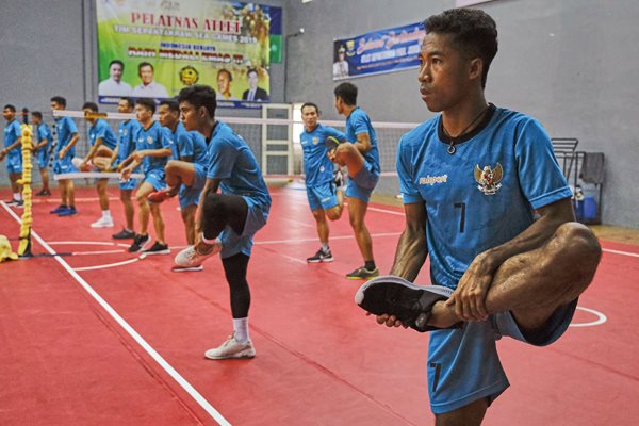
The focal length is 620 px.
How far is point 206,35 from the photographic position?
19.7 m

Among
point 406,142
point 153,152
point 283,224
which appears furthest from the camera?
point 283,224

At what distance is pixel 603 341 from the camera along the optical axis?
4.74 m

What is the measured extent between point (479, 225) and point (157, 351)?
3.08m

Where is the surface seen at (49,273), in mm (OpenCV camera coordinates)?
(-3010, 671, 6906)

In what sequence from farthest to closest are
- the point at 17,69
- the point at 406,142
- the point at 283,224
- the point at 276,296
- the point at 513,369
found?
the point at 17,69 > the point at 283,224 > the point at 276,296 > the point at 513,369 > the point at 406,142

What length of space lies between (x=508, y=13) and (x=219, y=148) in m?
10.5

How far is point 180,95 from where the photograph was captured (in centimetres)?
449

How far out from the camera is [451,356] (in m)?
2.13

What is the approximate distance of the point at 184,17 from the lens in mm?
19375

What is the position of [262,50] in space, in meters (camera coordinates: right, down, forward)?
(-1.91, -5.44, 20.75)

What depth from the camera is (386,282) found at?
1.81 m

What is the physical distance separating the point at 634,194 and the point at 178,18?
14.3 metres

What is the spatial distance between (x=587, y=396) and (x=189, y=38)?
18028 mm

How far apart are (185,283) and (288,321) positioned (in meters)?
1.74

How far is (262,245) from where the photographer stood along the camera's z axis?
8.88 metres

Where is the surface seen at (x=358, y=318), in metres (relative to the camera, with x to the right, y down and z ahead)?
(0.33, 0.91, 5.32)

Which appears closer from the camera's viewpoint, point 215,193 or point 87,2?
point 215,193

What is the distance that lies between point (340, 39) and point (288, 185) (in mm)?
4626

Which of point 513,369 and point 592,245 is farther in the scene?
point 513,369

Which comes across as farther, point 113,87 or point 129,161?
point 113,87

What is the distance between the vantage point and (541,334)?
1888mm

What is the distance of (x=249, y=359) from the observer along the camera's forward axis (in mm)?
4336
